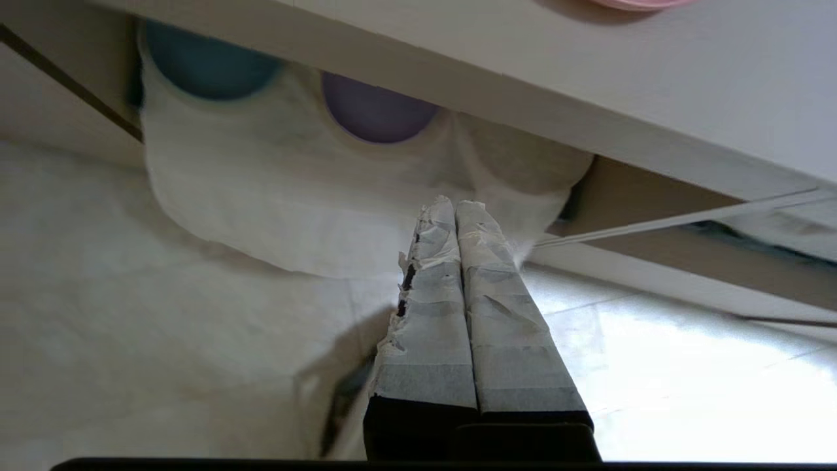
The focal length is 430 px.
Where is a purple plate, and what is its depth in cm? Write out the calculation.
Location: (382, 116)
Opposite edges: (325, 100), (423, 129)
Size in the image = √((423 - 325)² + (129 - 100)²) = 102 px
Real size ≈ 17.0 cm
Distance = focal length · real size / size in the image = 430 · 17.0 / 102 = 71.7 cm
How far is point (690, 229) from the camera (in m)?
0.917
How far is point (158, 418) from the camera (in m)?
1.036
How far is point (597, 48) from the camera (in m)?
0.318
